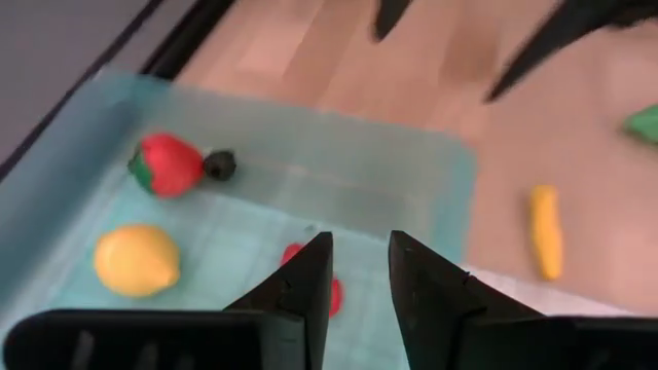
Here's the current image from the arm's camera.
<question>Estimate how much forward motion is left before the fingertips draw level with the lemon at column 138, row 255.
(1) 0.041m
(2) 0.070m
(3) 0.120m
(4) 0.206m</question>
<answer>2</answer>
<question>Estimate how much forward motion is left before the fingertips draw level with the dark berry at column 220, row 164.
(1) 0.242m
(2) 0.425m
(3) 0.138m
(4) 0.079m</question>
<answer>3</answer>
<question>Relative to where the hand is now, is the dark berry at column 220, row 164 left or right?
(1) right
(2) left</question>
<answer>2</answer>
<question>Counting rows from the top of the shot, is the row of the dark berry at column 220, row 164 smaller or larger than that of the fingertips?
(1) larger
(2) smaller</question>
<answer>2</answer>
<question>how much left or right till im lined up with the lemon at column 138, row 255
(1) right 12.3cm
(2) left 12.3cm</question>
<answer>2</answer>
